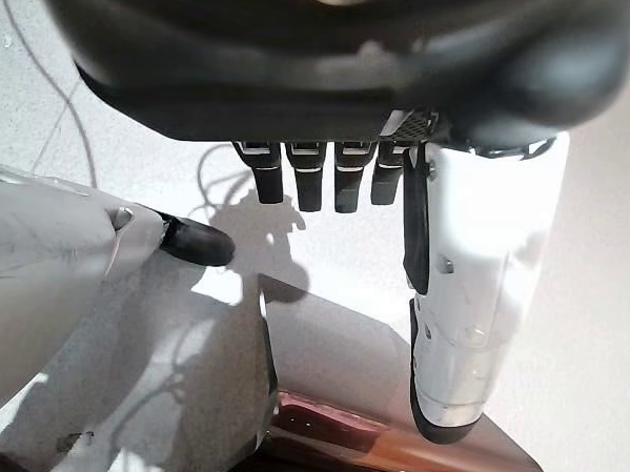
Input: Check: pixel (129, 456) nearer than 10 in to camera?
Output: No.
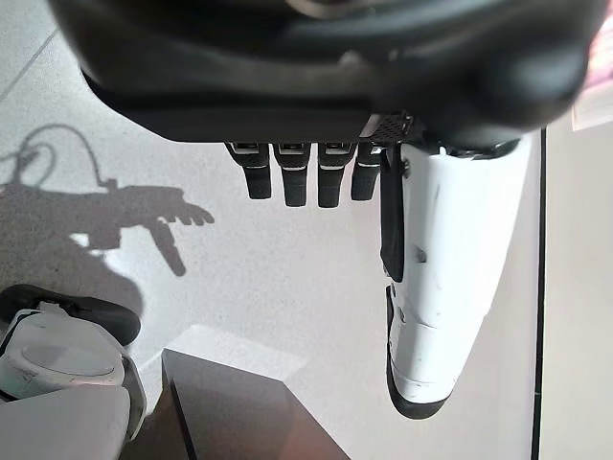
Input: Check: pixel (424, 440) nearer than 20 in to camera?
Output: No.
